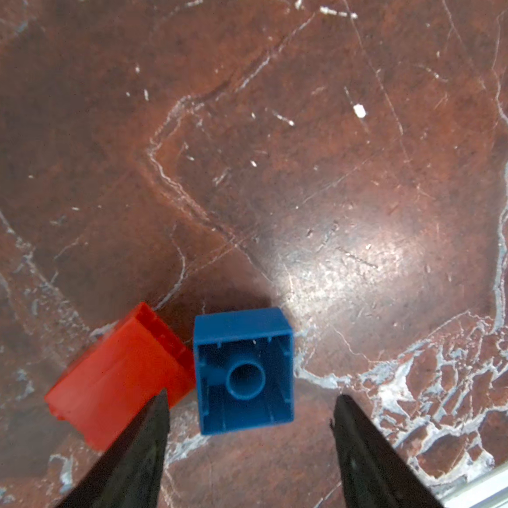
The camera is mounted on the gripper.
Getting the TCP in line with the red plastic studded brick @ 140,361 takes 4 cm to the left and 1 cm up.
The gripper's remaining advance to be level with the red plastic studded brick @ 140,361 is 1 cm.
Measured from the fingertips, the blue lego @ 241,341 is 2 cm away.
